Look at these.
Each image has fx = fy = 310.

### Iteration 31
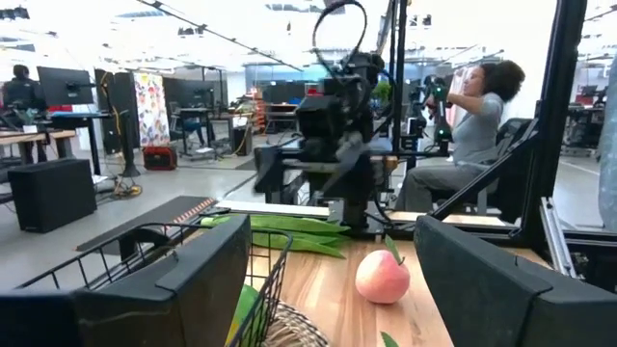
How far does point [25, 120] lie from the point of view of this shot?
around 2.94 meters

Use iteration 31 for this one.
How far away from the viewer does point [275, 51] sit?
around 5.05 meters


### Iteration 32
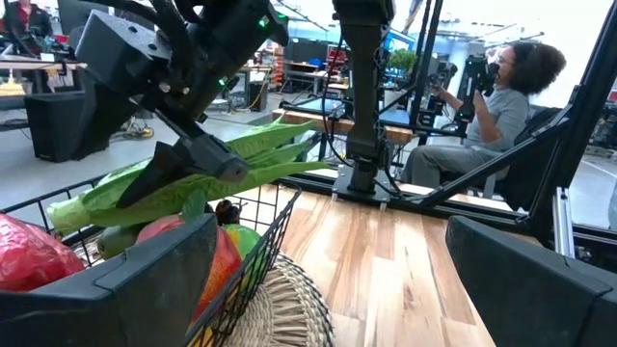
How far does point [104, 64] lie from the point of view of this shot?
around 0.24 meters

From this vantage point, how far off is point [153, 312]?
around 0.07 meters

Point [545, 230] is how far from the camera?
around 0.62 meters

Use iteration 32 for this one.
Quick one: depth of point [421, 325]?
around 0.38 meters

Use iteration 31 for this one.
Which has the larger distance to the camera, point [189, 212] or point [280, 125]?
point [280, 125]

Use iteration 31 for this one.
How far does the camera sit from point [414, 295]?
around 0.49 meters

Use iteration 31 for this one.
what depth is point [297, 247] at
around 0.63 meters

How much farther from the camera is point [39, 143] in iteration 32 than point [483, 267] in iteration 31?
2.62 meters

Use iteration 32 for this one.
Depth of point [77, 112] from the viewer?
around 2.77 meters

